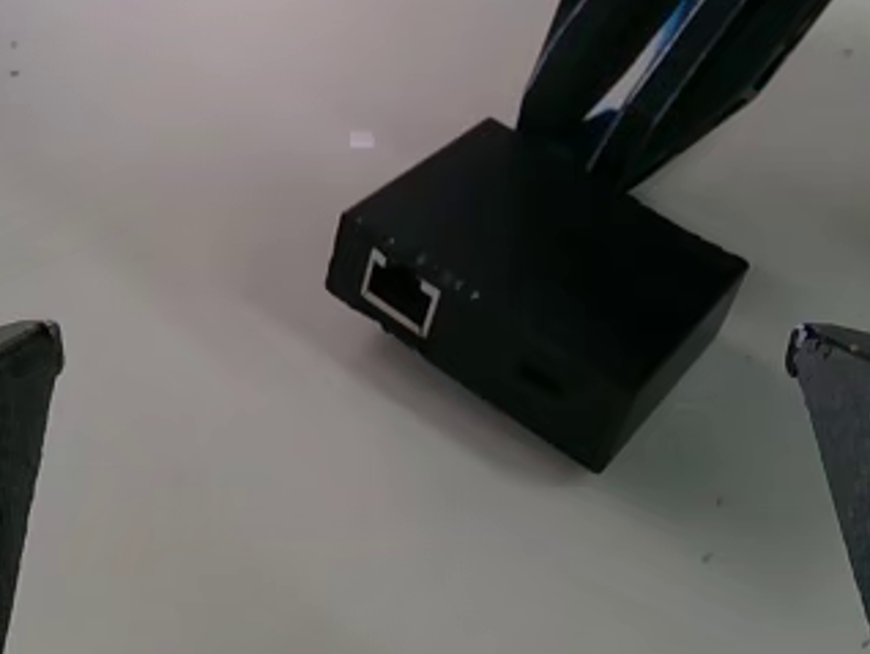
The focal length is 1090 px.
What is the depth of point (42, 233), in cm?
19.9
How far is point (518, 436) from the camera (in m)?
0.173
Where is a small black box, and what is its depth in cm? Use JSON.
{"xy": [537, 283], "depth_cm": 17.1}
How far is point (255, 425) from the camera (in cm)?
17.1
